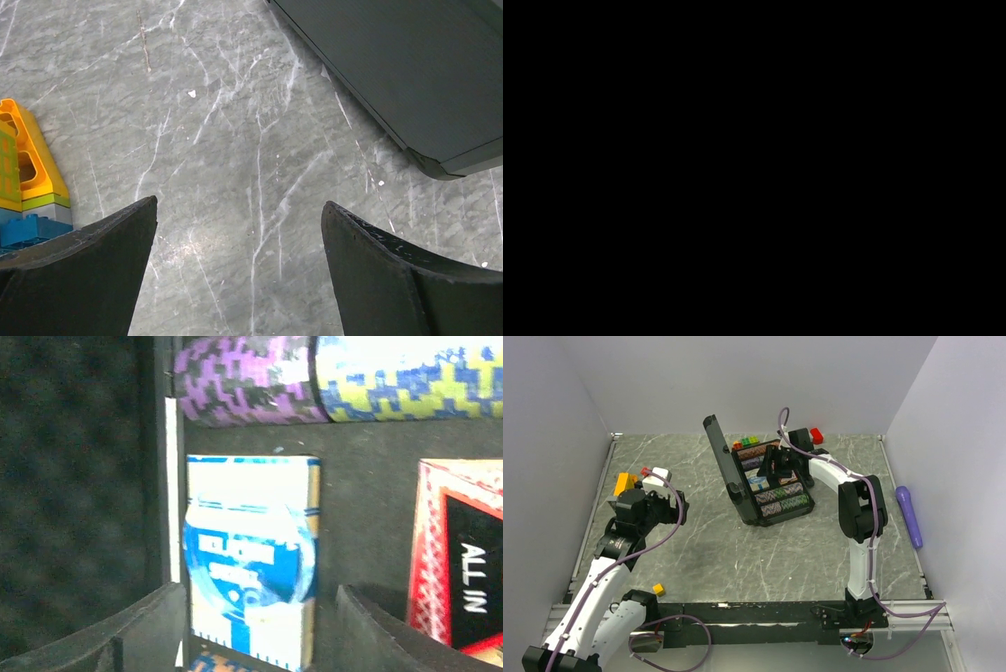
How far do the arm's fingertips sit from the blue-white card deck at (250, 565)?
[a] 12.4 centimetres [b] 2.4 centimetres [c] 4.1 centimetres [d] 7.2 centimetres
[b] 2.4 centimetres
